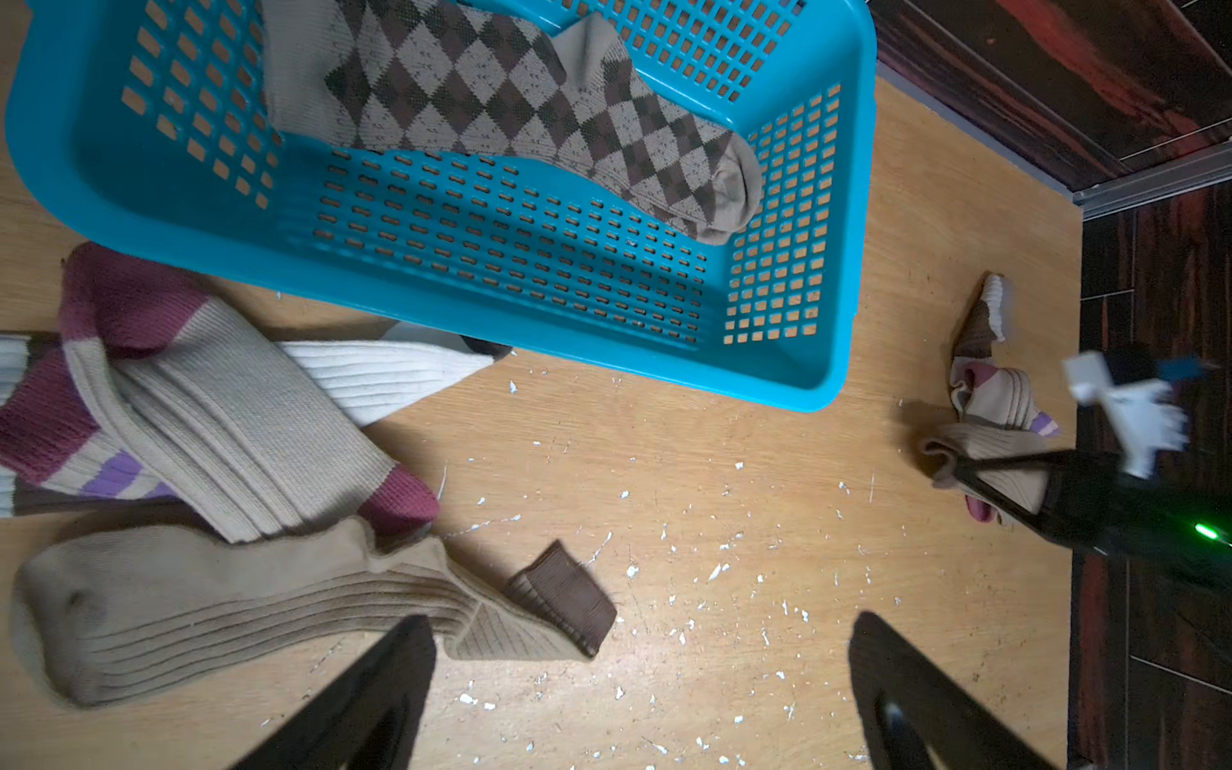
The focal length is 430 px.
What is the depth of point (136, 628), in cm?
20.8
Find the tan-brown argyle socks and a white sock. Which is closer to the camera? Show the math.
Tan-brown argyle socks: pixel (520, 114), depth: about 28.3 cm
White sock: pixel (372, 372), depth: about 24.3 cm
Comparison: 24.3 < 28.3
Answer: white sock
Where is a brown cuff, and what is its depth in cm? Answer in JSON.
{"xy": [568, 598], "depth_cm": 29.6}
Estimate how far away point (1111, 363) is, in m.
0.298
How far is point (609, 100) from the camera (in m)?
0.301
